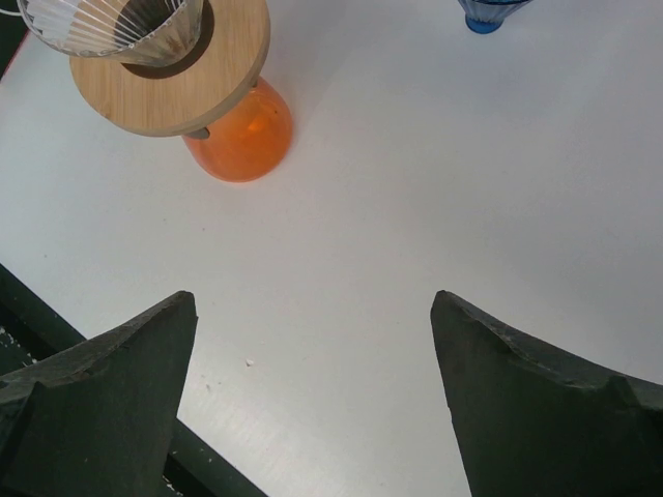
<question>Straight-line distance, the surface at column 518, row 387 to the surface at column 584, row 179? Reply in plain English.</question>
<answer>Roughly 12.3in in a straight line.</answer>
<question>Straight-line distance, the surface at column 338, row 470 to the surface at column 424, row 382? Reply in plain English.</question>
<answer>Roughly 3.6in in a straight line.</answer>
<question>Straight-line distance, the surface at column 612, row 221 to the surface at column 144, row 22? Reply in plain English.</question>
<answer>Roughly 13.7in in a straight line.</answer>
